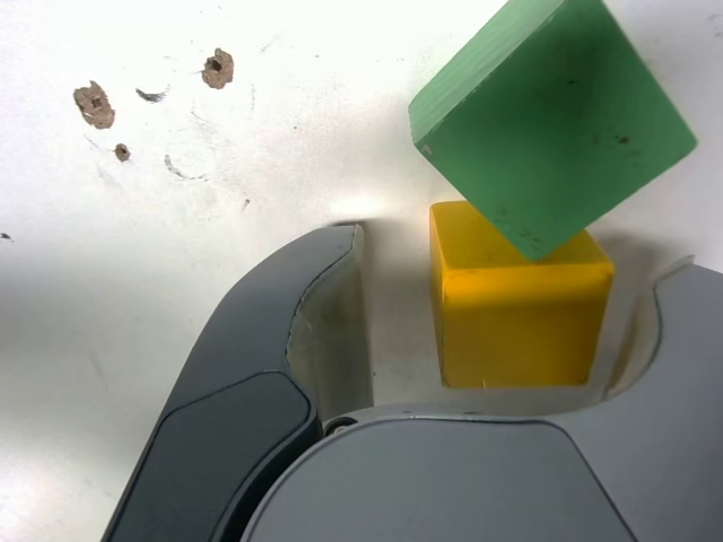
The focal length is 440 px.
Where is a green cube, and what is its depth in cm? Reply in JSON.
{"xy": [546, 119], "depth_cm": 8.4}
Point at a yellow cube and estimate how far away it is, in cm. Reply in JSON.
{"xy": [517, 321], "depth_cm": 10.7}
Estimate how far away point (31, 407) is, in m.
0.202
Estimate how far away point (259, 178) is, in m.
0.136
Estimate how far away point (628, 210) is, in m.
0.135
